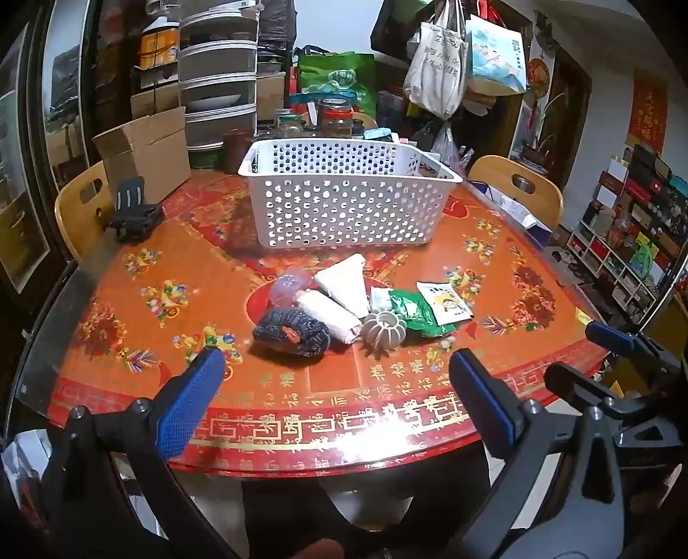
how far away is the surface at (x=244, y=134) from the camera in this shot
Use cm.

56.4 centimeters

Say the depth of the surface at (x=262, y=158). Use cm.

43.6 centimeters

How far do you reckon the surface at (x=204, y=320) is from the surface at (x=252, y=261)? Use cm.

11.6 centimeters

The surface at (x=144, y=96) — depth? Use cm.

72.2 centimeters

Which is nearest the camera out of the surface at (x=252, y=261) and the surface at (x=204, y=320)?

the surface at (x=204, y=320)

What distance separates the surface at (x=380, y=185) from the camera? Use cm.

31.6 centimeters

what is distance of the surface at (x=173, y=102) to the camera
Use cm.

79.4 centimeters

